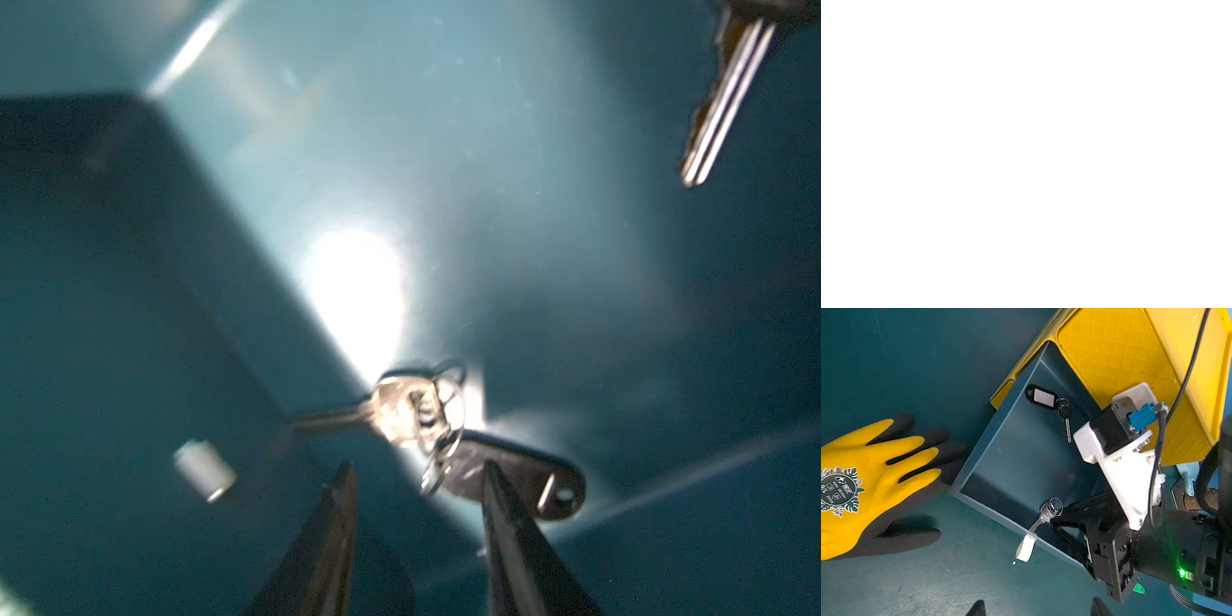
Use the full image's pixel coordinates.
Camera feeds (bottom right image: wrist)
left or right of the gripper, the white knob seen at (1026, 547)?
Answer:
Left
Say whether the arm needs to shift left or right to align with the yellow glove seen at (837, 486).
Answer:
Left
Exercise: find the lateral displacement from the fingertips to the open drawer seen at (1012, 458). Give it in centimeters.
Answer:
2.9 cm to the left
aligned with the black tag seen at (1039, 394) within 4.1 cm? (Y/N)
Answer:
N
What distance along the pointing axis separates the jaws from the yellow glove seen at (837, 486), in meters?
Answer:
0.106 m
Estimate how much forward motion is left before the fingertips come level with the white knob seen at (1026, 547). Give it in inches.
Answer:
4.7 in
